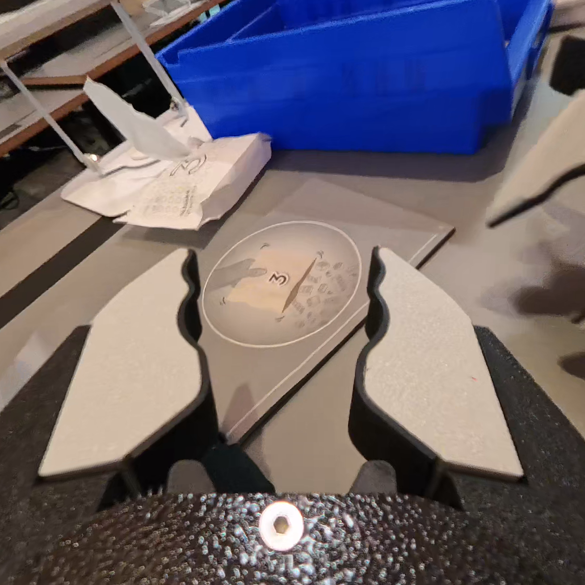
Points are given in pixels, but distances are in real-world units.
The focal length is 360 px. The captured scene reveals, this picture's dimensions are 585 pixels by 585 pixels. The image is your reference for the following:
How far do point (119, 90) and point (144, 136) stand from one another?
1.654 m

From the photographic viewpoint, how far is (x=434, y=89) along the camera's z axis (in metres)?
0.233

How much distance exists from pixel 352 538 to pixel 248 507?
1.5cm

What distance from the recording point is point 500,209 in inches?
5.94

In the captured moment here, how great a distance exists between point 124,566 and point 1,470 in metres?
0.030

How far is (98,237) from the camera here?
0.345 metres

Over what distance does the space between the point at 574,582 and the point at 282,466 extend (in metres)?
0.130

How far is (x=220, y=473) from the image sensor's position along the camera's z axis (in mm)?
168

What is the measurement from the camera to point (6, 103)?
167.4cm

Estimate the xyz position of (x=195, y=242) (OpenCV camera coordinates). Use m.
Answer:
(-0.080, -0.042, 0.293)

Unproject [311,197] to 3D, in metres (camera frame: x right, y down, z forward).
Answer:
(0.015, -0.076, 0.284)

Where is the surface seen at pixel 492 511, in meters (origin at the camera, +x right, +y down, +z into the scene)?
(0.030, 0.033, 0.056)

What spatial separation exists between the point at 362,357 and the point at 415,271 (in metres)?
0.043

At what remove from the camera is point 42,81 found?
155.3 centimetres

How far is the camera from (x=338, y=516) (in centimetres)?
5.1

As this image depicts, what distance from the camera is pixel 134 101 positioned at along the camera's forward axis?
69.51 inches

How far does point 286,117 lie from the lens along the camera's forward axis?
312 mm
